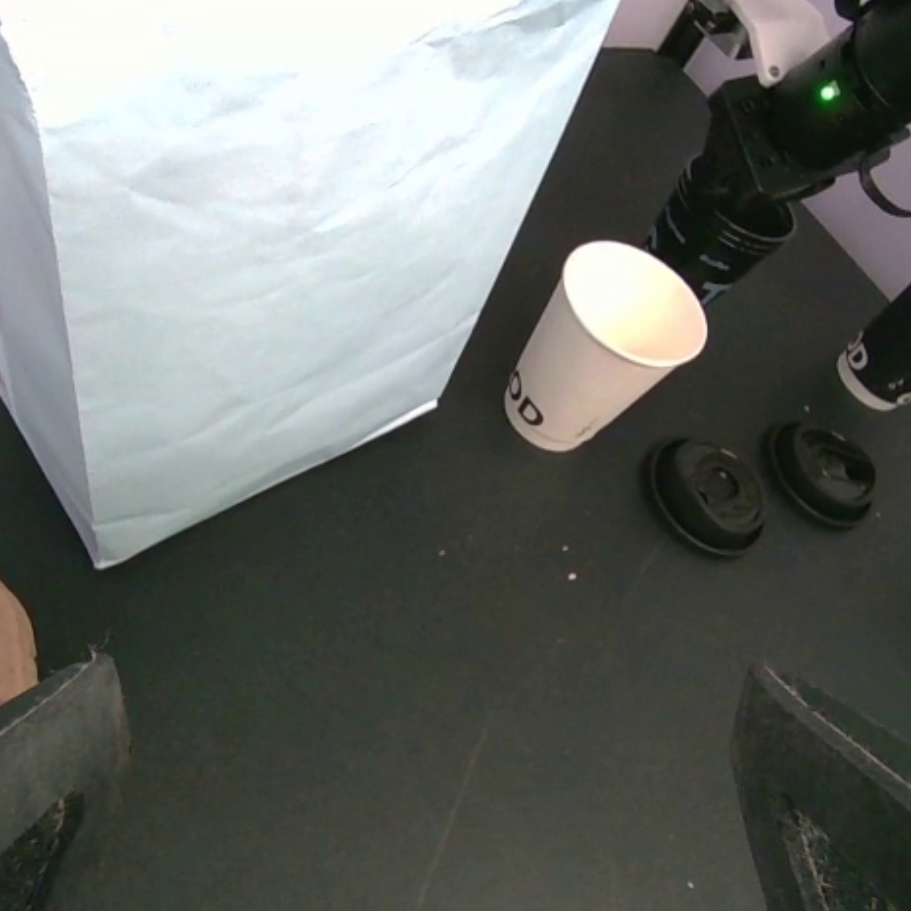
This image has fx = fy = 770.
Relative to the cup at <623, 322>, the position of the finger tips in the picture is lower.
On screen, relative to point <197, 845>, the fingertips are higher.
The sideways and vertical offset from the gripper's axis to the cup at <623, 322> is 11.2 centimetres right and 6.0 centimetres down.
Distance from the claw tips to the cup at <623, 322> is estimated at 39.8 centimetres.
